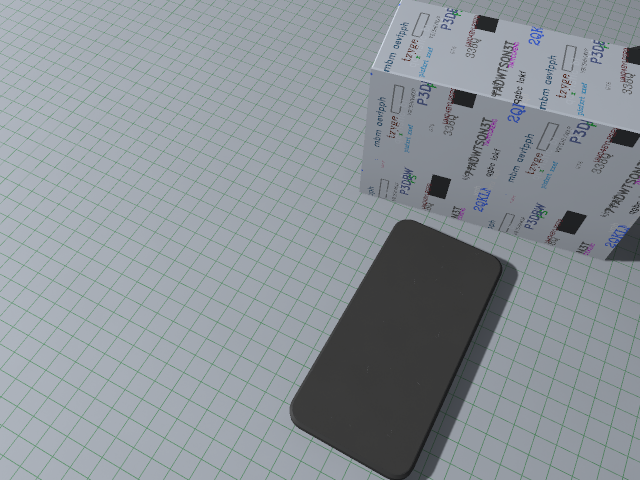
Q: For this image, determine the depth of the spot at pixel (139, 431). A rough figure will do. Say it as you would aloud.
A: three hundred twenty millimetres
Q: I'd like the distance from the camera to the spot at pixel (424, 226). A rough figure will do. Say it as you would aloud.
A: three hundred seventy-nine millimetres
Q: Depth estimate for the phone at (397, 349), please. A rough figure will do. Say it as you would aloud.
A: three hundred thirty-six millimetres
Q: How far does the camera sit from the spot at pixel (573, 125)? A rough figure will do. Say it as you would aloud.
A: two hundred ninety-nine millimetres
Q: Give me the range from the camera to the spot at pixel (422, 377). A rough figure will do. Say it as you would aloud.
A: three hundred twenty-seven millimetres
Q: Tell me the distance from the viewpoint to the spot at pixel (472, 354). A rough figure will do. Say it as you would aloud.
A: three hundred forty-three millimetres
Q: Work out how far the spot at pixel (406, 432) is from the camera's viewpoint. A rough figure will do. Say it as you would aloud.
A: three hundred twelve millimetres
